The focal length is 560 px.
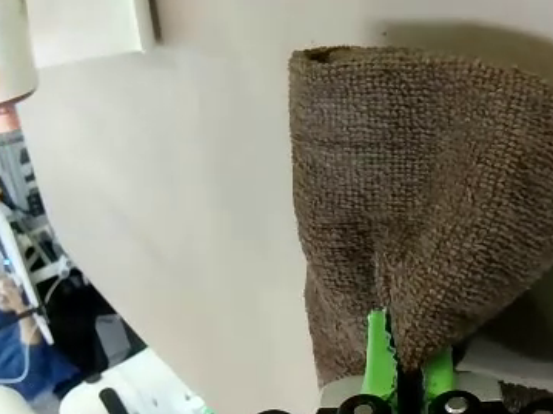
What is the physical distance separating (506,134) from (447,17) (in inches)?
2.32

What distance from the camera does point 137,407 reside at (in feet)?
2.26

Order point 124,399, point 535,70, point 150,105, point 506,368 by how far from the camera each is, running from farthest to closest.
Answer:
point 124,399 → point 150,105 → point 506,368 → point 535,70

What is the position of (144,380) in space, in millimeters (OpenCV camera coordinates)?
(-177, 232, 713)

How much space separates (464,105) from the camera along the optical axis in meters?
0.12

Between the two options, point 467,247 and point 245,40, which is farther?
point 245,40

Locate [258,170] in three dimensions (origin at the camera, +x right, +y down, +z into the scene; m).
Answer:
(-0.009, -0.018, 0.271)

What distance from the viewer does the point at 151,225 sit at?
0.42 meters

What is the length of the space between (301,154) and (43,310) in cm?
218.6

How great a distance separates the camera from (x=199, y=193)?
1.093 ft

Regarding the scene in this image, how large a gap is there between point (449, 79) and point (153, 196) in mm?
301

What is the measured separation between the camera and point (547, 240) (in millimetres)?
113

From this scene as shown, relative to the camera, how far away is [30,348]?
2.38 meters

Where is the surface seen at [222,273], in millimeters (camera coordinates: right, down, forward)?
(-34, 42, 350)

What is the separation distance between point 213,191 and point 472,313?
8.53 inches

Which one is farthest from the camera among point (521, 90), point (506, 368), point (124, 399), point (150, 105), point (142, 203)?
point (124, 399)

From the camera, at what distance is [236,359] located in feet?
1.28

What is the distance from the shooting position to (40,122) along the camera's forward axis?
601 millimetres

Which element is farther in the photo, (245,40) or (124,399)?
(124,399)

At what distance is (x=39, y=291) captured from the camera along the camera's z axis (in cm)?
211.7

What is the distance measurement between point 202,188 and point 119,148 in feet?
0.40

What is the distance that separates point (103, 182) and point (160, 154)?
0.14m

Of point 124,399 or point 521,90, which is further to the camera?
point 124,399
